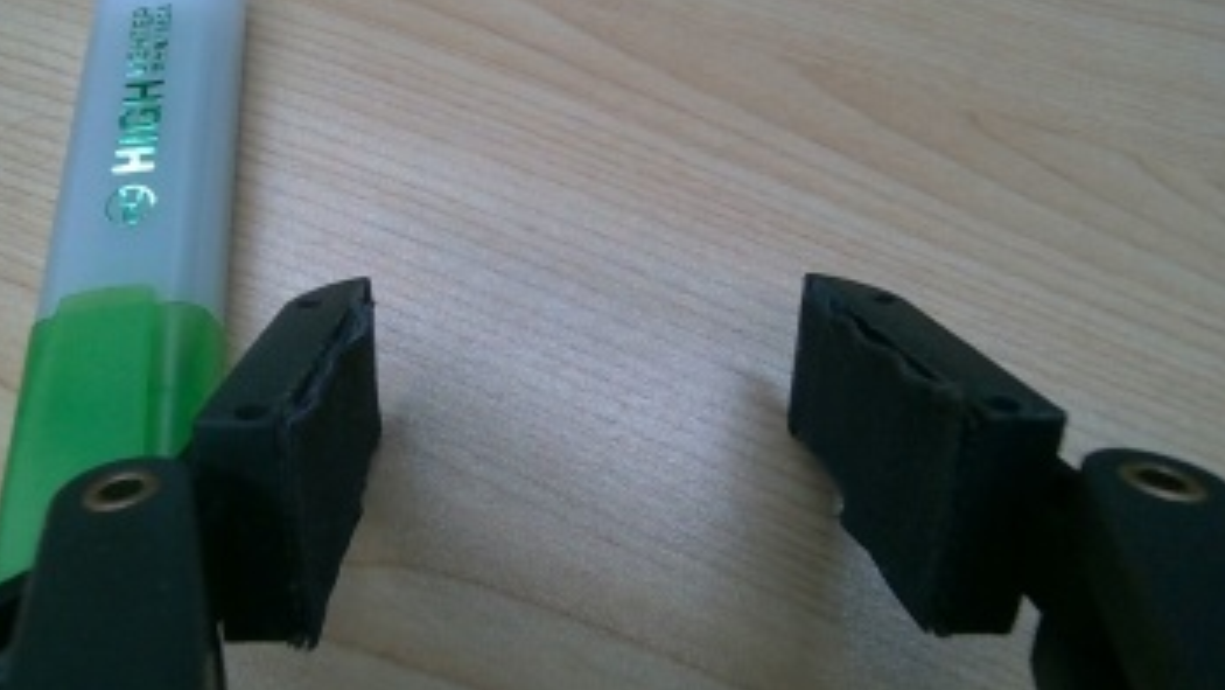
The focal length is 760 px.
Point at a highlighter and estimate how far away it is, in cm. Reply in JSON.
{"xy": [120, 373], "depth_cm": 9.6}
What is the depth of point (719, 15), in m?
0.151
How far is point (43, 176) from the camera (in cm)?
13.1
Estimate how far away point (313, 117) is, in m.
0.138
